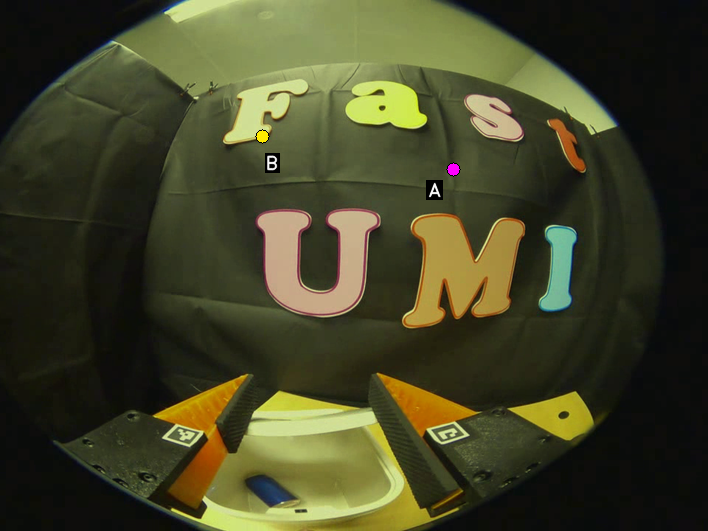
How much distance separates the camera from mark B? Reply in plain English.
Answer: The scene depth at mark B is 54.7 cm.
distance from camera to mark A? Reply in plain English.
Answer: The depth of mark A is 50.9 cm.
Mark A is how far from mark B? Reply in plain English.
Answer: The estimated distance from mark A to mark B is 53.6 cm.
